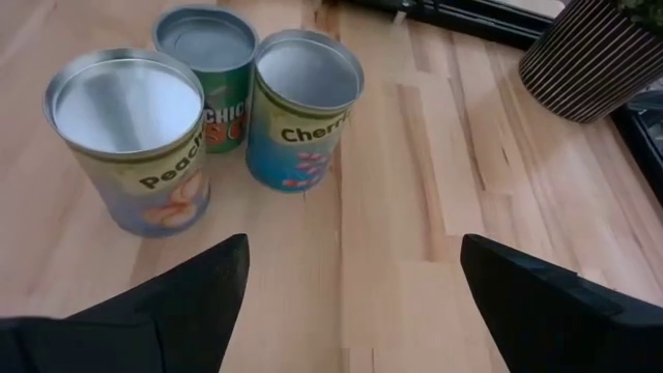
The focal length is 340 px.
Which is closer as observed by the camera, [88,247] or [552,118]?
[88,247]

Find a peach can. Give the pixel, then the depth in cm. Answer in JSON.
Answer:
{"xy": [130, 146], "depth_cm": 14.9}

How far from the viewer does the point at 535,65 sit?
427mm

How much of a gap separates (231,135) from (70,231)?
12.2 cm

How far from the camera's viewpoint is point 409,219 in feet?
0.944

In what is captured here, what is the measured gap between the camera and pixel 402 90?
0.370 meters

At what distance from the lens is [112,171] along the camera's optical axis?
0.520 feet

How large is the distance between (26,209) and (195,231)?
0.104 metres

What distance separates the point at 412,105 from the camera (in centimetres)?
36.2

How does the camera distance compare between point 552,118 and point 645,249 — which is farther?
point 552,118

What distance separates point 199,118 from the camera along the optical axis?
0.168m

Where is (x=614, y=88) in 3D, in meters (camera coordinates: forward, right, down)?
(0.378, 0.324, -0.114)

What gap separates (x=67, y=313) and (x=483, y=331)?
27.8 cm

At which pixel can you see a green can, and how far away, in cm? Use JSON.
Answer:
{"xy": [208, 56], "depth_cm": 21.2}

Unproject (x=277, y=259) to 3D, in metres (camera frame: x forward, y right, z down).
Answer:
(0.240, -0.037, 0.050)

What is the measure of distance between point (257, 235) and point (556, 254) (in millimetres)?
275

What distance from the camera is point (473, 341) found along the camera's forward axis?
24.8 centimetres

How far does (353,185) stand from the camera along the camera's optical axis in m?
0.289

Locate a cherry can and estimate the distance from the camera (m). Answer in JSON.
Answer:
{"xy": [301, 108], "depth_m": 0.190}

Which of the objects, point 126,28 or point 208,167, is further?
point 126,28
